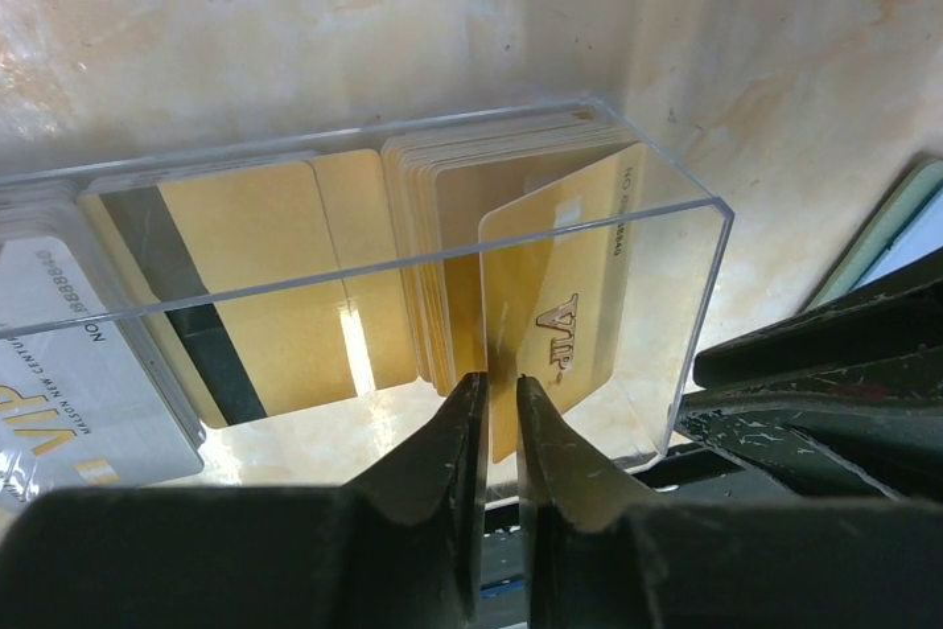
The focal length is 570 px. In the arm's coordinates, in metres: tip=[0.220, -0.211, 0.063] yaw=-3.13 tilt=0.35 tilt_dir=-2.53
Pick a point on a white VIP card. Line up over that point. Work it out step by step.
White VIP card: pixel (52, 416)
Spot straight below the gripper: (499, 390)
Gap right in the image ≈ -0.111 m
Gap up in the image ≈ -0.002 m
Image right, in the arm's axes = (cos(yaw), sin(yaw)) = (cos(-3.13), sin(-3.13)) = (-1.000, -0.012)
Image up, in the arm's axes = (-sin(yaw), cos(yaw)) = (0.012, -1.000)
Move = gap right × image right + gap up × image up = -0.111 × (-1.000, -0.012) + (-0.002) × (0.012, -1.000) = (0.111, 0.003) m
Target = tip + move = (0.220, -0.211) + (0.111, 0.003) = (0.331, -0.208) m
Length of the move = √(0.111² + 0.003²) = 0.111 m
Lined up already (within 0.02 m)? 0.111 ≥ 0.02, so no
